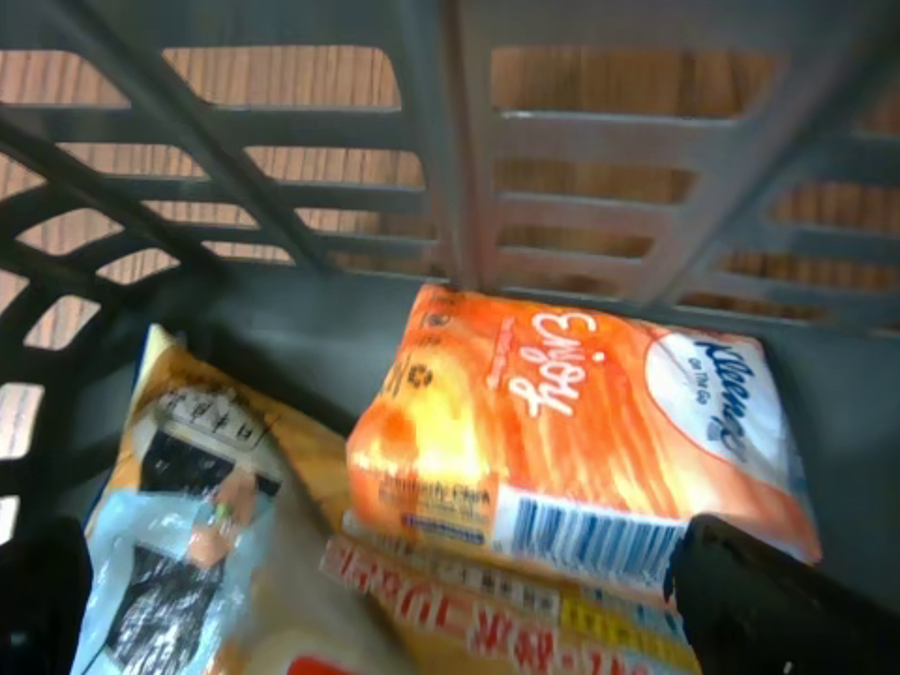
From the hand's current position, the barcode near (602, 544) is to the right.
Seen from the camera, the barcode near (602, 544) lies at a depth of 10.3 cm.
